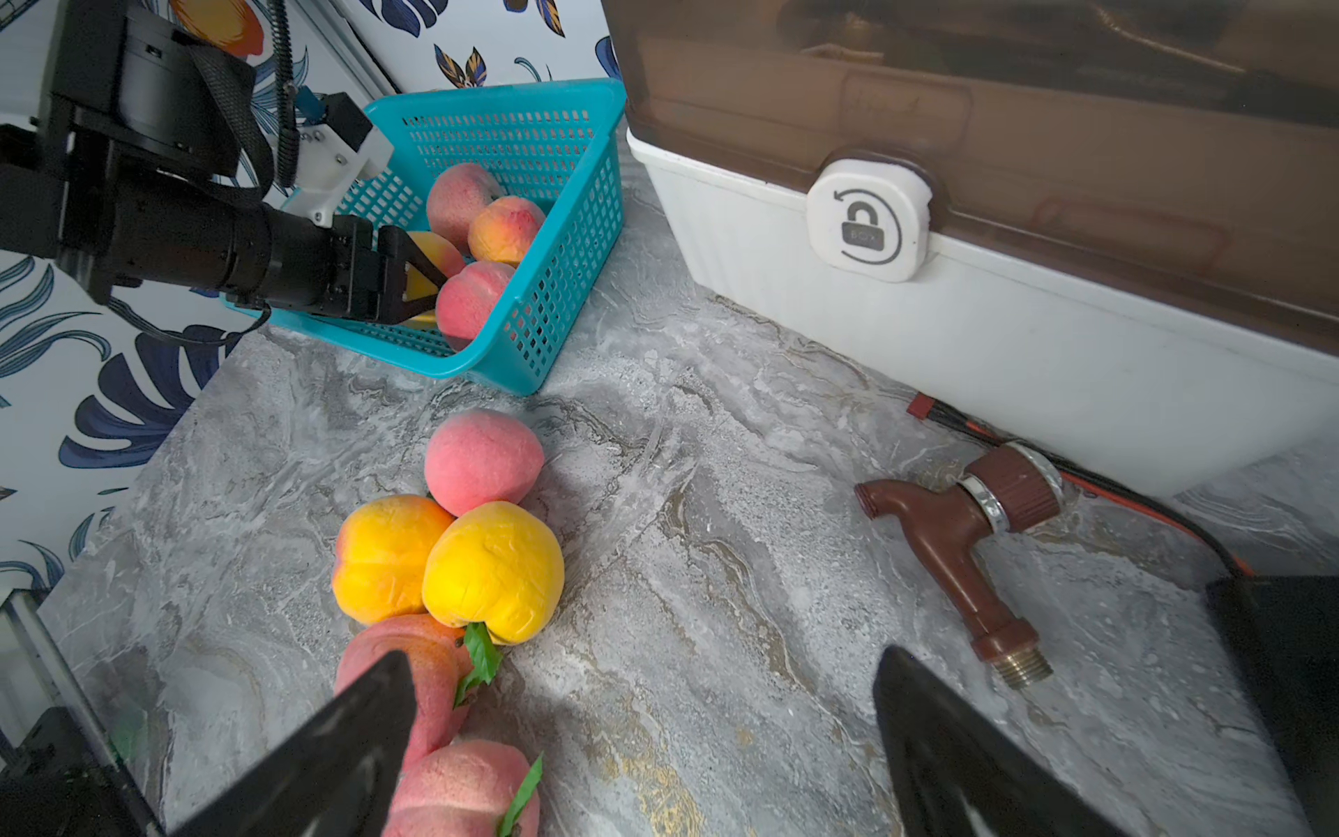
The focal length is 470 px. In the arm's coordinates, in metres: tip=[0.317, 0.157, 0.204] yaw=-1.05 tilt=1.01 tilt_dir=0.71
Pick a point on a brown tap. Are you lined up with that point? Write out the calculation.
Brown tap: pixel (1006, 492)
Going straight down, the gripper lands at: (754, 691)
Offset right in the picture ~ 0.133 m
Offset up in the picture ~ 0.078 m
Picture right, in the arm's axes = (cos(yaw), sin(yaw)) = (cos(-1.05), sin(-1.05)) = (0.498, -0.867)
Picture up, in the arm's axes = (-sin(yaw), cos(yaw)) = (0.867, 0.498)
Move = offset right * picture right + offset up * picture up = 0.133 * (0.498, -0.867) + 0.078 * (0.867, 0.498) = (0.134, -0.076) m
Target = tip + move = (0.317, 0.157) + (0.134, -0.076) = (0.451, 0.081) m
Distance to move = sqrt(0.134**2 + (-0.076)**2) = 0.154 m
Lined up (within 0.02 m)? 0.154 >= 0.02, so no
